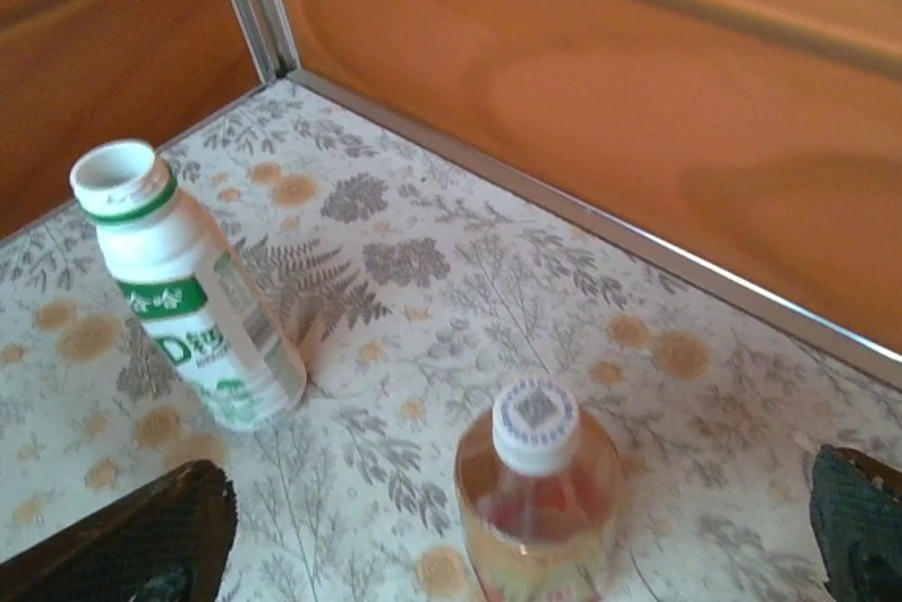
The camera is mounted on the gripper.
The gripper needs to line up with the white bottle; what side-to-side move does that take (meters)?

left: 0.158

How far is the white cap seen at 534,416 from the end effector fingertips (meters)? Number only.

0.109

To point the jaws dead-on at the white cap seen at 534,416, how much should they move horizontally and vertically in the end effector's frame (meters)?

right: 0.007 and down: 0.060

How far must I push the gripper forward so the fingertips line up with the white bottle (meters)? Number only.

0.189

